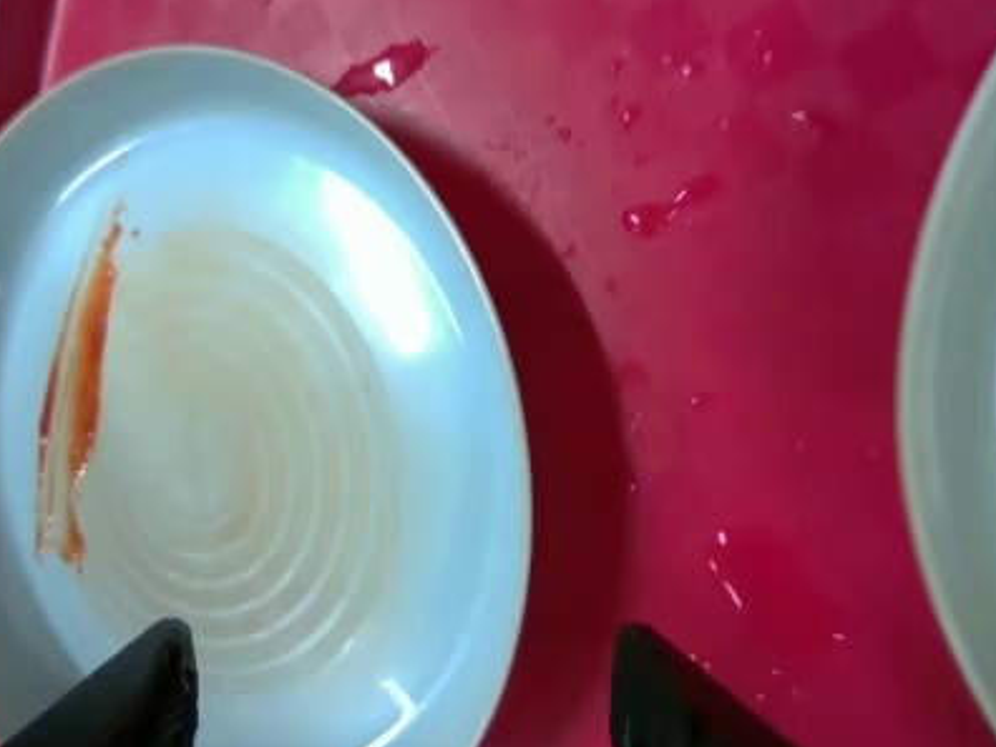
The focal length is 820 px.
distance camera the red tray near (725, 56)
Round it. 14 cm
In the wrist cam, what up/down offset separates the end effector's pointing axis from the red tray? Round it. up 6 cm
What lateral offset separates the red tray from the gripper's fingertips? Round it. right 6 cm
